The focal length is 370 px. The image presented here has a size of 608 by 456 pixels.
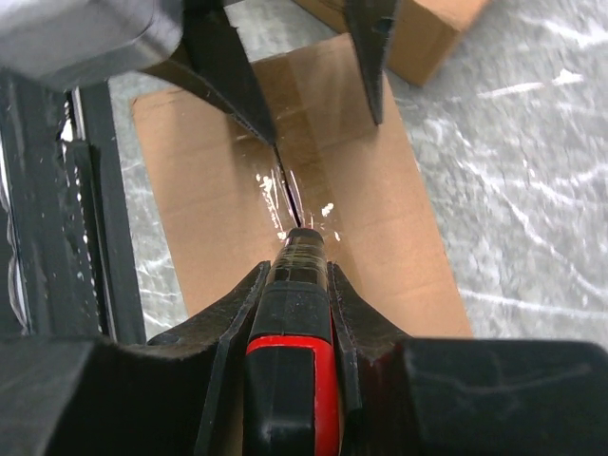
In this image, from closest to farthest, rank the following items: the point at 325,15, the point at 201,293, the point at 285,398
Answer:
the point at 285,398
the point at 201,293
the point at 325,15

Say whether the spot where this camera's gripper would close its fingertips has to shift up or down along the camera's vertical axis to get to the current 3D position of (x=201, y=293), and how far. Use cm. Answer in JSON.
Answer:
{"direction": "down", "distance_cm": 2.2}

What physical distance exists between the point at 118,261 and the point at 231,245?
16.4cm

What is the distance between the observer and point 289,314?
0.092 meters

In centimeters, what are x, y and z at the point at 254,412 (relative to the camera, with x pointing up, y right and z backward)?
(-3.5, -1.1, -6.9)

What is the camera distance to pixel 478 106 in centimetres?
33.9

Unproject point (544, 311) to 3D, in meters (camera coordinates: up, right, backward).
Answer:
(-0.075, 0.207, -0.327)

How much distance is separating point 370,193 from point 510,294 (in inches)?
7.44

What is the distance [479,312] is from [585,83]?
0.765 ft

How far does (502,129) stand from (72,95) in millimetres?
398

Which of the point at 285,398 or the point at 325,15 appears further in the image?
the point at 325,15

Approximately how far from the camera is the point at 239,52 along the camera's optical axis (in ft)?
0.677

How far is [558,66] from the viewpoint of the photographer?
341 mm

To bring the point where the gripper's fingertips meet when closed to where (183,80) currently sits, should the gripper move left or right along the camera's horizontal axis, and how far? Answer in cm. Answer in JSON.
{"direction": "left", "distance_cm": 5.3}

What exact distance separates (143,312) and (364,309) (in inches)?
11.27

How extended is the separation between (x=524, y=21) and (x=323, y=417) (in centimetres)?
40.6

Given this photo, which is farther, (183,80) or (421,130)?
(421,130)

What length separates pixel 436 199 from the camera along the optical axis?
0.333 m

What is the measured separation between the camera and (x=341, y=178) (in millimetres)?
230

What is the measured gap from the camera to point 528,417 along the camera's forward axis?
0.030 metres

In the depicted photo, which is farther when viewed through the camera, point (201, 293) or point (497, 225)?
point (497, 225)

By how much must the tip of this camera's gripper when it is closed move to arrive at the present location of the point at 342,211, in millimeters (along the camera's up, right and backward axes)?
(27, 24, -79)

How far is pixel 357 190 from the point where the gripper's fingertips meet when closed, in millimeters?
96

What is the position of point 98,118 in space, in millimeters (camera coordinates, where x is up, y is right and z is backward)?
(99, -196, -341)

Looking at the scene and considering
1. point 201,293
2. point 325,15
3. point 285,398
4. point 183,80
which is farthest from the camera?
point 325,15

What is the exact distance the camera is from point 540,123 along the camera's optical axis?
0.338 m

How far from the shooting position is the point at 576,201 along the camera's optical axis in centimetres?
33.3
